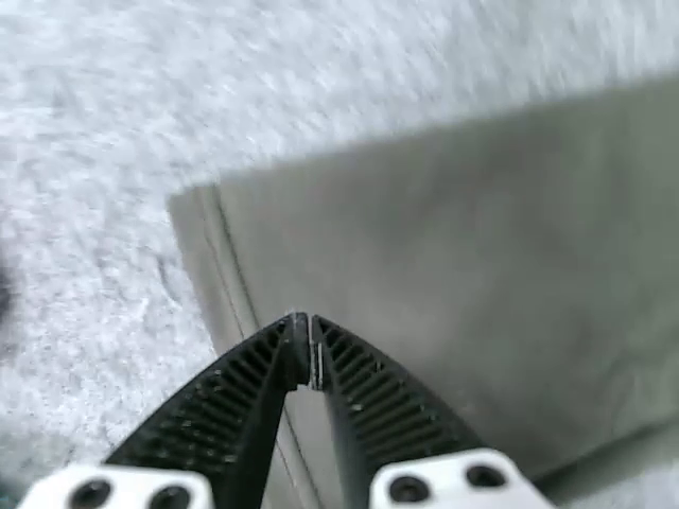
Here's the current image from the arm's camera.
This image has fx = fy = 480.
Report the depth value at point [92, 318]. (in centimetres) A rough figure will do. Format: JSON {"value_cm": 19}
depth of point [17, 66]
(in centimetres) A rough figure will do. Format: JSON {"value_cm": 19}
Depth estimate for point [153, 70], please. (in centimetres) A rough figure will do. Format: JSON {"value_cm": 19}
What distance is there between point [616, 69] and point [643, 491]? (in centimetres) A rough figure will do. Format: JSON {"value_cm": 17}
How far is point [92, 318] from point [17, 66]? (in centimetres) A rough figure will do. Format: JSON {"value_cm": 10}
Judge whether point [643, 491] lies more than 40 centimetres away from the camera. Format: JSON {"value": false}
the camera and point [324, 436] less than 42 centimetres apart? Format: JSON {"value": true}
